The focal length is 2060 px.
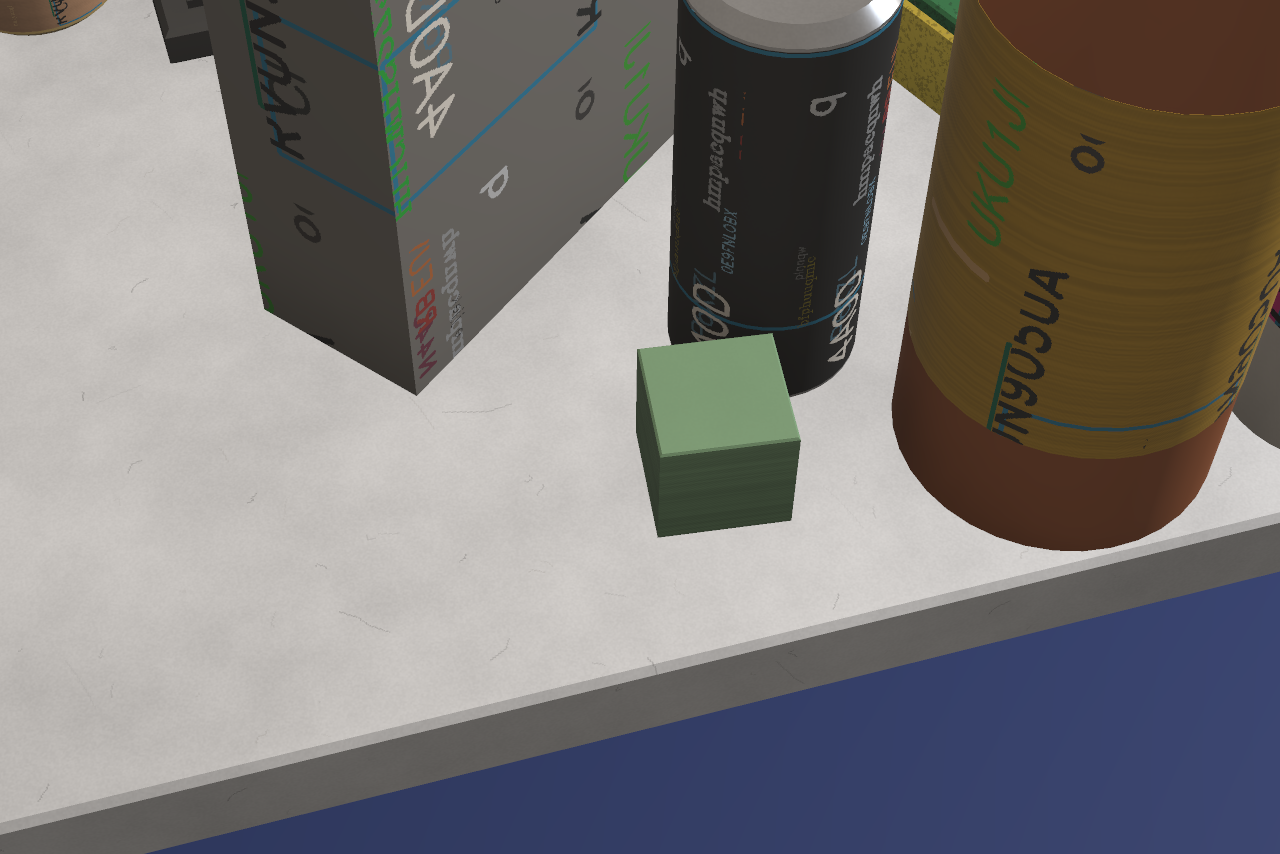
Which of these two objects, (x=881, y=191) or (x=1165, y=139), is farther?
(x=881, y=191)

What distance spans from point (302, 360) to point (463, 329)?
0.046 metres

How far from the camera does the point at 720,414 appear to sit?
0.519 meters

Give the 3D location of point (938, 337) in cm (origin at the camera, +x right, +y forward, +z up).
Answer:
(7.4, 50.9, 2.2)

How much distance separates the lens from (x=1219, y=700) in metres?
1.235

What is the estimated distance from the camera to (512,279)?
0.584m

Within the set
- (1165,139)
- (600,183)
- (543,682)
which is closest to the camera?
(1165,139)

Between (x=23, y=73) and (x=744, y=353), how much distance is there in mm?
266

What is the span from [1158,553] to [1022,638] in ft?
2.403

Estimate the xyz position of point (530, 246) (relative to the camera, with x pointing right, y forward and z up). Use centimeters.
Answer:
(-3.1, 58.4, 5.1)

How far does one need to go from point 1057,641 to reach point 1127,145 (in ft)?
2.850

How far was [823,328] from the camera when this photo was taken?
1.792ft

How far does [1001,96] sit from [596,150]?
17.6 centimetres

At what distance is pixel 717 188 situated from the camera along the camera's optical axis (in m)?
0.507

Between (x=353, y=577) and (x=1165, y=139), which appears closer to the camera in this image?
(x=1165, y=139)

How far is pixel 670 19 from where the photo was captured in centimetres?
59.2

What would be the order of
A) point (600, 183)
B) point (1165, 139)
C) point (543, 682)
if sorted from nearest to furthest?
1. point (1165, 139)
2. point (543, 682)
3. point (600, 183)

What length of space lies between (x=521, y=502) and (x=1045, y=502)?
13.7 centimetres

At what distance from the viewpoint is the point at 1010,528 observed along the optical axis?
1.758 feet

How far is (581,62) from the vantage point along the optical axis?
0.558m

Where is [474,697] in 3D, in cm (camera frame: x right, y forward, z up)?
(-4.1, 50.9, -6.7)

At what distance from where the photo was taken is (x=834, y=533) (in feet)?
1.774

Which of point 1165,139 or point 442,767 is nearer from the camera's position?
point 1165,139
